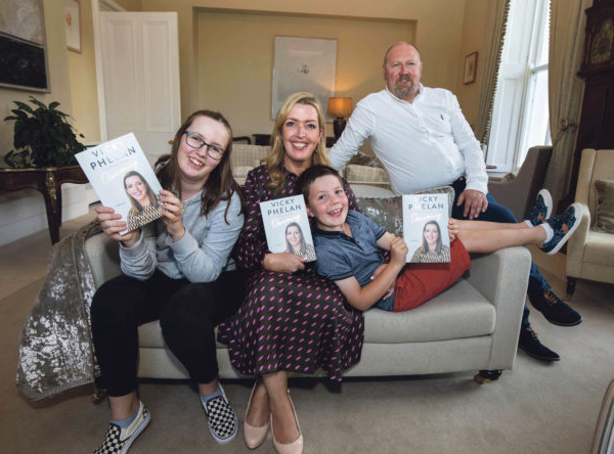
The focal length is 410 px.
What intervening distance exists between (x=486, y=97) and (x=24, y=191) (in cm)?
497

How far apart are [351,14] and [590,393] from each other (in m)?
5.58

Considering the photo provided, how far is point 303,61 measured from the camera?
6206mm

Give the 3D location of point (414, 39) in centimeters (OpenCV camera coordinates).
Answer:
(159, -277, 597)

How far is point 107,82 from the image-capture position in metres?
5.00

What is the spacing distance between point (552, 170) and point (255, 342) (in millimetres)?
3478

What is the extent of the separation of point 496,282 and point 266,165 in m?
1.00

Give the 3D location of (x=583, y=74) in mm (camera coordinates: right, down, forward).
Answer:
(2265, -1252, 3269)

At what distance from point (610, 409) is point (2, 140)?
13.4ft

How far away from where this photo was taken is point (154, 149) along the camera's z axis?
5.34 meters

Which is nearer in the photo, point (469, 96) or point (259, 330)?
point (259, 330)

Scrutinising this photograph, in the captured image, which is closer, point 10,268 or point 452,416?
point 452,416

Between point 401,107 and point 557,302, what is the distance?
124cm

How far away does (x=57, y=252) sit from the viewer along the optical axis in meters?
1.39

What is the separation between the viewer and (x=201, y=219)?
1442 millimetres

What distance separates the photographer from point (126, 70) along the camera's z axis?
503 centimetres

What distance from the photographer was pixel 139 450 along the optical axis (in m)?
1.30

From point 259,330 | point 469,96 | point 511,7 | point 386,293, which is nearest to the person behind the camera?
point 259,330

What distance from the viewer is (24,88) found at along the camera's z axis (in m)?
3.43

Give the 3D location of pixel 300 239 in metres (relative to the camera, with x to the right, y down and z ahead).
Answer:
(-0.02, 0.04, 1.34)

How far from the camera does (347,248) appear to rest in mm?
1427

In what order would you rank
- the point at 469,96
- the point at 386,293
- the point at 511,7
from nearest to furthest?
the point at 386,293
the point at 511,7
the point at 469,96
